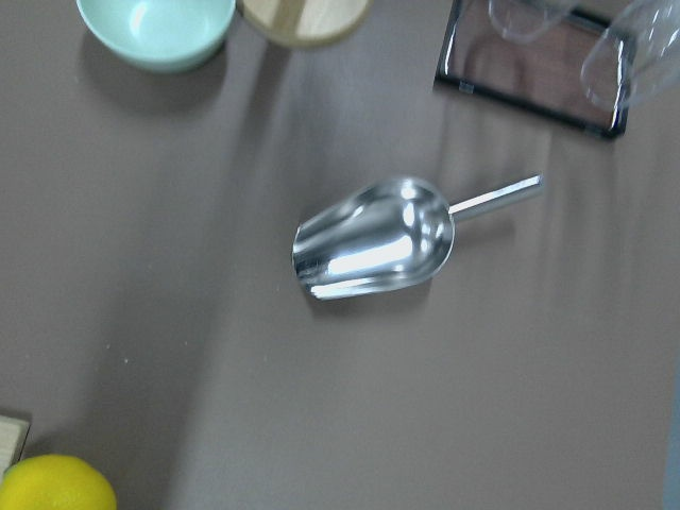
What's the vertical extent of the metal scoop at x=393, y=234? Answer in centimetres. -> around 4.4 cm
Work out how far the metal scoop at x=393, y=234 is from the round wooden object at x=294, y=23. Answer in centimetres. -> around 23.8 cm
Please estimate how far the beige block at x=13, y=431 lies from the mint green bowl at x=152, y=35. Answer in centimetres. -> around 37.0 cm
